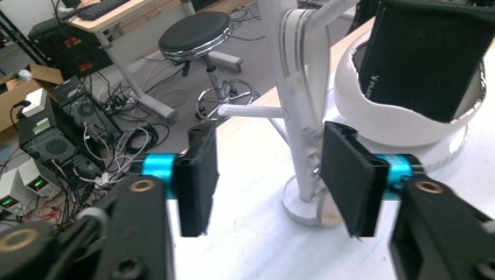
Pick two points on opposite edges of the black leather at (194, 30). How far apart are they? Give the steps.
Physical size ≈ 29.7 cm
Opposite edges: (158, 46), (228, 16)
Size in pixels = √((228 - 158)² + (46 - 16)²) = 76 px
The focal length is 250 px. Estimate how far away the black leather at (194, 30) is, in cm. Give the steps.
Depth = focal length · physical size / size in pixels = 250 · 29.7 / 76 = 97.7 cm
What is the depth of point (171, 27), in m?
1.066
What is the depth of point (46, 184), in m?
1.265
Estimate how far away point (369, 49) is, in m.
0.233
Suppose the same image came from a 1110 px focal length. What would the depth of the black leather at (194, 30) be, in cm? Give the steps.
Depth = focal length · physical size / size in pixels = 1110 · 29.7 / 76 = 433.8 cm
